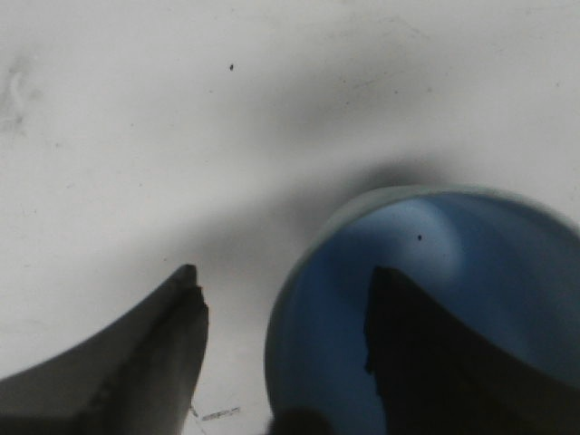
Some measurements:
In the actual world, pixel 531,300 is how far from pixel 215,122?
5.1in.

Less than 4.6in between the lens and pixel 327,52?
No.

Find the distance between pixel 531,300 and the camera.
6.0in.

For this image, determine the depth of pixel 496,116.
6.5in.

Based on this photo, what's the distance between pixel 327,52 and pixel 246,353?
4.8in.

